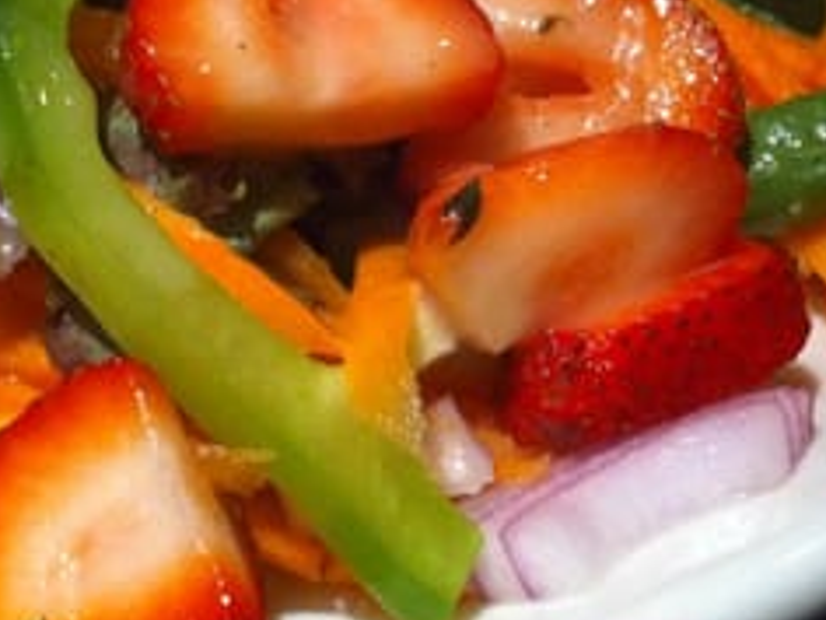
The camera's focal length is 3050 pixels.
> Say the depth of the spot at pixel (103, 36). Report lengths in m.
0.300 meters
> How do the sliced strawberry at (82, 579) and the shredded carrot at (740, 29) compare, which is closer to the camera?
The sliced strawberry
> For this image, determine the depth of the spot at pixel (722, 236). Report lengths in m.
0.291 meters
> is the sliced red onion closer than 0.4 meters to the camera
Yes
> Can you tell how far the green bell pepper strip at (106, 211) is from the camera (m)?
0.280 meters
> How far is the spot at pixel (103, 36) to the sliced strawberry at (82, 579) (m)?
0.063 meters
